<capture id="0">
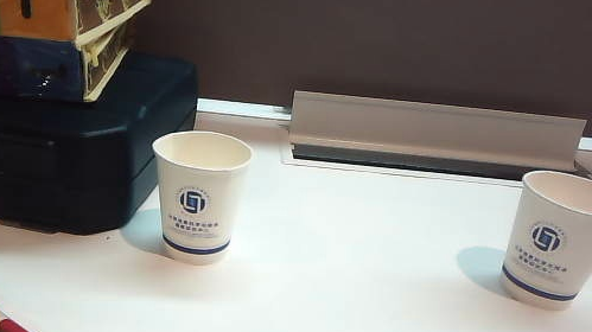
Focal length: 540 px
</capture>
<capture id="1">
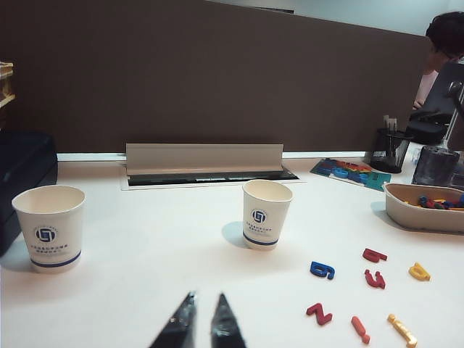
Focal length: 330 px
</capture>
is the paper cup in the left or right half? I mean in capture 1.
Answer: Left
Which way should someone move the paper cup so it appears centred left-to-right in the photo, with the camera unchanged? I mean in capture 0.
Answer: Right
